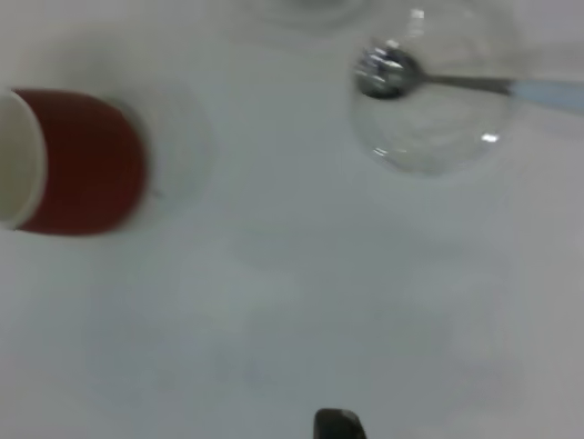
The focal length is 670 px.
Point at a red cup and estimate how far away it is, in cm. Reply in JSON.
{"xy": [62, 162], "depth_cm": 39.0}
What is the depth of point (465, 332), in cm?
35.0
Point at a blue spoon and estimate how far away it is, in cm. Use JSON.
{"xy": [394, 72], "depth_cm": 36.0}
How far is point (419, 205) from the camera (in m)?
0.359
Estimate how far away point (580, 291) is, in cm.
32.0
